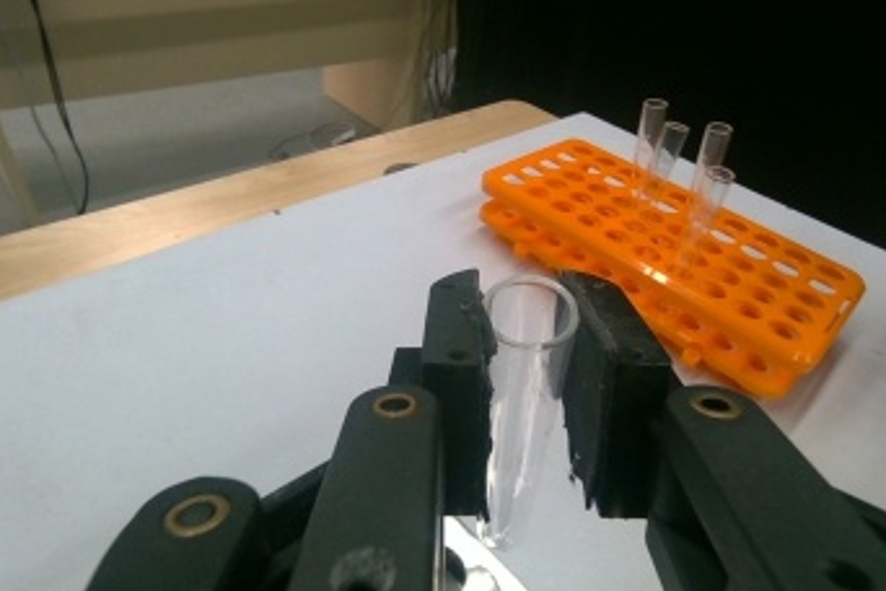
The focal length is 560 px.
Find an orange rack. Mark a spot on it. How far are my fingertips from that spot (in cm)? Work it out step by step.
Where the fingertips would meet: at (513, 321), depth ≈ 11.2 cm
Orange rack: at (739, 296), depth ≈ 33.2 cm
Ahead = object depth - fingertip depth = 33.2 - 11.2 = 22.0 cm
Right of the fingertips ≈ 15.4 cm
Down from the fingertips ≈ -1.1 cm
Straight-line distance = √(ahead² + right² + down²) = √(22.0² + 15.4² + (-1.1)²) = 26.9 cm
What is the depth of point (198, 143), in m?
1.82
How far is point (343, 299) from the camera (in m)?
0.36
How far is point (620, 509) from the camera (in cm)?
8.7
